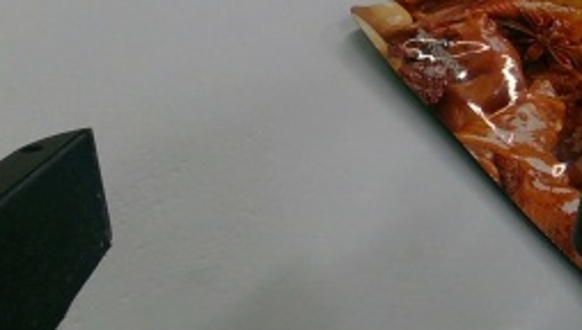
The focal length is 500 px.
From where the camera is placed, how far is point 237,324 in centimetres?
14.2

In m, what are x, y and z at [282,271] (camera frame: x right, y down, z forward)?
(-0.002, 0.032, 0.151)

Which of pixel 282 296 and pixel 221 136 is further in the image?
pixel 221 136

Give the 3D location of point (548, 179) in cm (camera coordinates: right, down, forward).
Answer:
(8.4, 0.5, 15.8)

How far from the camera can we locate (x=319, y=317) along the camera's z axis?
143 mm

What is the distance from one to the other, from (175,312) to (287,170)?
5.8cm

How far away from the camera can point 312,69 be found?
19.5 cm

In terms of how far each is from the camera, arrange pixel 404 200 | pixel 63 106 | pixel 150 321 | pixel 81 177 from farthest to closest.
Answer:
pixel 63 106
pixel 404 200
pixel 150 321
pixel 81 177

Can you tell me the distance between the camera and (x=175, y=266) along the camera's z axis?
0.498 ft

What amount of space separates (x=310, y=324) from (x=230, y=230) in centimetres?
3.8

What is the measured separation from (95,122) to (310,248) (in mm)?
90

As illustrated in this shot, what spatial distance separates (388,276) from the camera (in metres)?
0.150

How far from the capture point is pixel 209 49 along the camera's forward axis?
200 mm

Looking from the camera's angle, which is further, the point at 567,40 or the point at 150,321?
the point at 567,40

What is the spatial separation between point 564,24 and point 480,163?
0.075m

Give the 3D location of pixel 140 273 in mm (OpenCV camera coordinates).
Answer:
(-45, 33, 150)

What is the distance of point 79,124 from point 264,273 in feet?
0.288

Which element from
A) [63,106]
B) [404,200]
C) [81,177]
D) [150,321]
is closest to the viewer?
[81,177]

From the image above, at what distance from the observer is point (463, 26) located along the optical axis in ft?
0.619

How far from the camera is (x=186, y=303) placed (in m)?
0.146

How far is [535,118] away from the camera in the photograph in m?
0.168

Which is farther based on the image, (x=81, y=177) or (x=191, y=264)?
(x=191, y=264)
